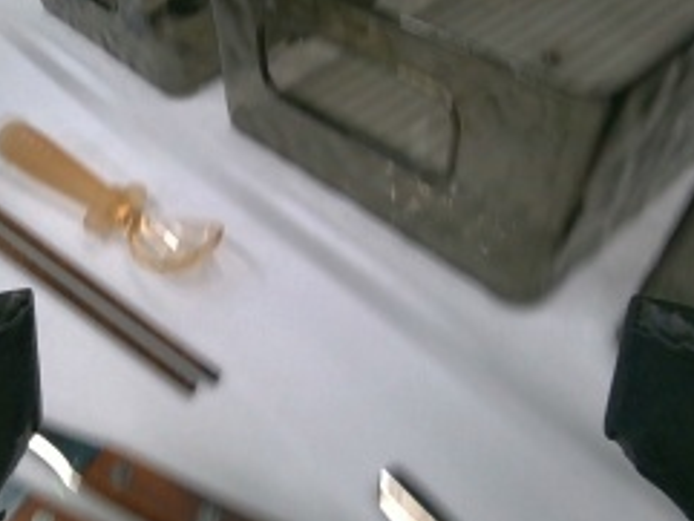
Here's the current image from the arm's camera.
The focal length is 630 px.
Input: Please determine how far apart the spot at (634, 116) and the spot at (286, 182) are. Give it in metres. Digits only.
Output: 0.122
Input: Please determine how far apart the spot at (263, 320) and the spot at (551, 41) are. Give it in metres. Digits only.
Output: 0.200
Input: Please determine how far apart the spot at (96, 96) and the spot at (214, 82) are. Give it in metres. Digits only.
Output: 0.057
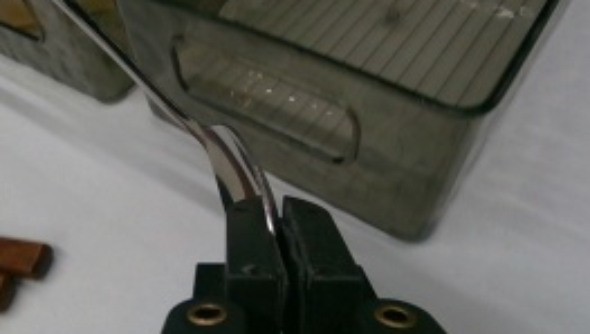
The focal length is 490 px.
Input: Please determine how far apart the spot at (135, 95) and the spot at (465, 223) are. Give it in metres. Digits only.
Output: 0.176
Input: Please determine how far apart the spot at (63, 229) and the spot at (510, 218) are. Give it in metres. Digits only.
Output: 0.190
Input: Please determine how far apart the spot at (88, 200) and the spot at (315, 3) are. Give it in metres. Digits only.
Output: 0.178
